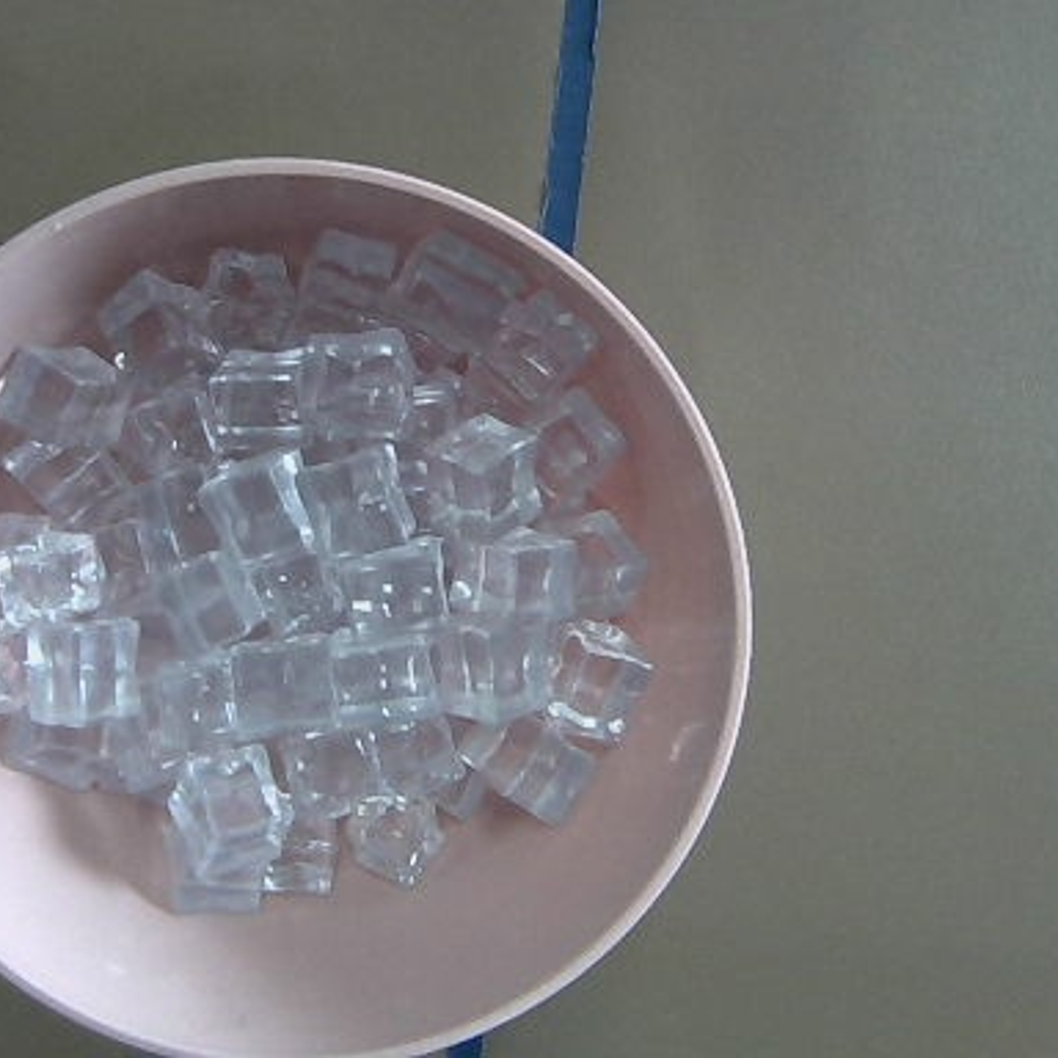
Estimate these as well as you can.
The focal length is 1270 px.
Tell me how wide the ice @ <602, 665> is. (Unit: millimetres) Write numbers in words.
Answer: twenty-two millimetres
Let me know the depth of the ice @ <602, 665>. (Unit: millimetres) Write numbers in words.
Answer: three hundred sixteen millimetres
